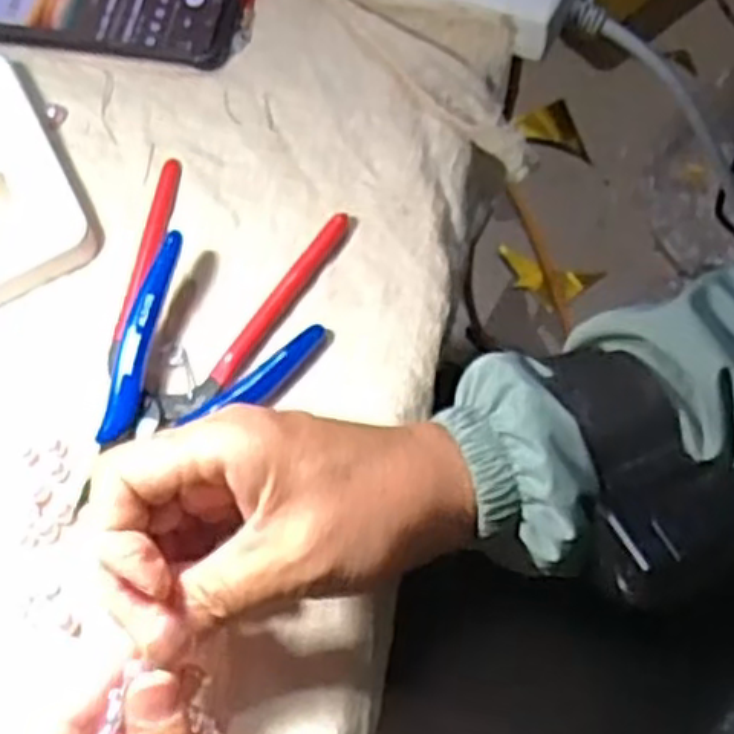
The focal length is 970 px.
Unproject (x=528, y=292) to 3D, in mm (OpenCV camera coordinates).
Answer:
(162, -76, 990)

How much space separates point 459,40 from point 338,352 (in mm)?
172

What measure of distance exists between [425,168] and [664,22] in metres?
0.865

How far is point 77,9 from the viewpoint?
0.470m

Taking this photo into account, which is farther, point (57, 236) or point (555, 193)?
point (555, 193)

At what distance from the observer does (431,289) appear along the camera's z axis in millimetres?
425

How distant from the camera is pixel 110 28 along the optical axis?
0.464 metres

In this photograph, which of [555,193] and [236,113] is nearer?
[236,113]

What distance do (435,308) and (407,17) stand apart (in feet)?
0.501

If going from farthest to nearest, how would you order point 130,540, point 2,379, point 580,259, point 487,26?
point 580,259 > point 487,26 > point 2,379 > point 130,540

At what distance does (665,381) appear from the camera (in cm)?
35.6

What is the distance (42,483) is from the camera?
0.395 meters

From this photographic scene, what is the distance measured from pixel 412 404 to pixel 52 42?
0.254 metres

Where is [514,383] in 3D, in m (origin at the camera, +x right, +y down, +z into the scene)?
(0.052, 0.005, 0.350)

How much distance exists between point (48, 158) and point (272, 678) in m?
0.243

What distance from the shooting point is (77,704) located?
1.204 feet

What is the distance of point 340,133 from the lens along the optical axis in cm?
45.3

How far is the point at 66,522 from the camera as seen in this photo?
0.391 m

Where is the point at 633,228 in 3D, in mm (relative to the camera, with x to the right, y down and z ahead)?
(278, -146, 1026)

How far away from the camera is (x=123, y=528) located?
32.0cm

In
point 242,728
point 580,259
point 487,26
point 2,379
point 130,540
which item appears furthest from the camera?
point 580,259

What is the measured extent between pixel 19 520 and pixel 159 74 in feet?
0.736
